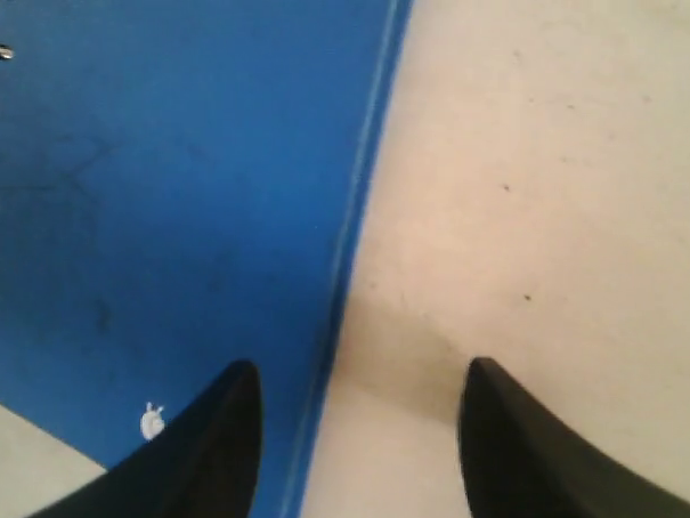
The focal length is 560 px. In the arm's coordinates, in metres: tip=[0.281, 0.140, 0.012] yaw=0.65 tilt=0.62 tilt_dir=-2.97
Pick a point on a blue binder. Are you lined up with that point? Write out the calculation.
Blue binder: at (186, 142)
Where the gripper would land if lowered vertically: (404, 374)
Gap right in the picture ≈ -0.069 m
Gap up in the picture ≈ 0.058 m
Picture right, in the arm's axes = (cos(yaw), sin(yaw)) = (cos(0.65), sin(0.65)) = (0.796, 0.605)
Picture up, in the arm's axes = (-sin(yaw), cos(yaw)) = (-0.605, 0.796)
Move = gap right * picture right + gap up * picture up = -0.069 * (0.796, 0.605) + 0.058 * (-0.605, 0.796) = (-0.090, 0.004) m
Goal = tip + move = (0.281, 0.140) + (-0.090, 0.004) = (0.191, 0.144) m
Distance to move = sqrt((-0.090)^2 + 0.004^2) = 0.090 m
Lined up (within 0.02 m)? 0.090 >= 0.02, so no
